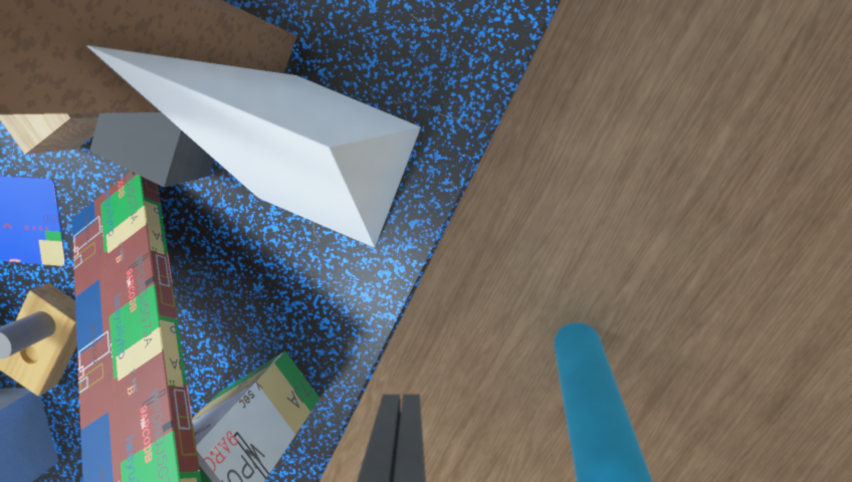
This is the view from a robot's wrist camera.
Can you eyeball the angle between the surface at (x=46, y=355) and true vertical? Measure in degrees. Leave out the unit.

90

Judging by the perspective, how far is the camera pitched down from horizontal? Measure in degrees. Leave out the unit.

74

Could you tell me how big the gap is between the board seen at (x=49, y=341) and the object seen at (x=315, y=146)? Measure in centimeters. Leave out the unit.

13.9

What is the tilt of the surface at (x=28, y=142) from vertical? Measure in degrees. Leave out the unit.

89

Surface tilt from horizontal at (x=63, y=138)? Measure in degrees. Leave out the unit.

90

